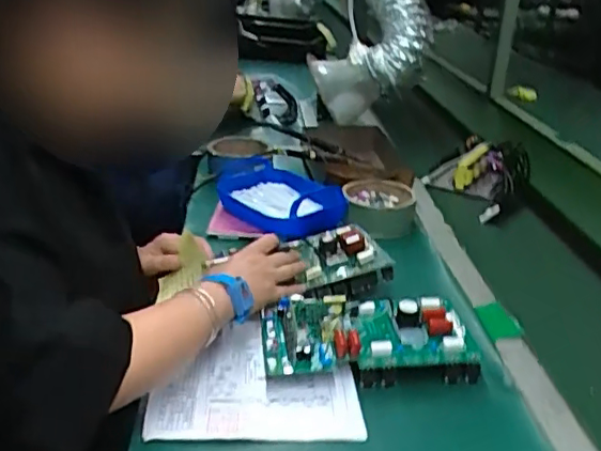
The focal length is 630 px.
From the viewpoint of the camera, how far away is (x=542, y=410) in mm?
631

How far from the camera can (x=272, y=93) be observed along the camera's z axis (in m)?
1.533

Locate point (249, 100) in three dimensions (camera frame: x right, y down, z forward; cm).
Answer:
(-13.5, -33.1, 166.9)

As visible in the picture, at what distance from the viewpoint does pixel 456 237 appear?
1.051 m

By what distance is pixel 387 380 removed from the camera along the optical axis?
2.191 ft

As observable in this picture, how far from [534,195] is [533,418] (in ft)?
2.106

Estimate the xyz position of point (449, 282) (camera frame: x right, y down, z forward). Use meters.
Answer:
(0.201, 0.077, 0.849)

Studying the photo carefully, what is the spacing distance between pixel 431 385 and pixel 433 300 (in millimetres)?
108

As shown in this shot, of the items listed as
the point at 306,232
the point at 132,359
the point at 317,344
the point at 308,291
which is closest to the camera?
the point at 132,359

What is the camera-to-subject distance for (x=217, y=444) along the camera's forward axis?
0.580 meters

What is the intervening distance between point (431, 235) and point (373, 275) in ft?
0.892

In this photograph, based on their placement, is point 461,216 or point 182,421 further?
point 461,216

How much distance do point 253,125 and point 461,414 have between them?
86.2 centimetres

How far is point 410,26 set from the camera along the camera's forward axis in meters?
1.360

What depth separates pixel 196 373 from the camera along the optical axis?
678 millimetres

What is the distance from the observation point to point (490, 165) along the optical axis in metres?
1.226

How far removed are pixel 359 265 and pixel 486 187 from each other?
0.492 meters

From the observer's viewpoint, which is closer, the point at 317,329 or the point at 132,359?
the point at 132,359

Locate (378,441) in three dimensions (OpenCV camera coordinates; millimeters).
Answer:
(73, 205, 596)

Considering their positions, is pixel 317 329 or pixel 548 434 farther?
pixel 317 329

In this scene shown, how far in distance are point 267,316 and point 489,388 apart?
0.256 m

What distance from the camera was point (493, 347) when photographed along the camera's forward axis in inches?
28.78

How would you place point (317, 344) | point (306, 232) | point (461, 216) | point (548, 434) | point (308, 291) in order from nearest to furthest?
point (548, 434) < point (317, 344) < point (308, 291) < point (306, 232) < point (461, 216)
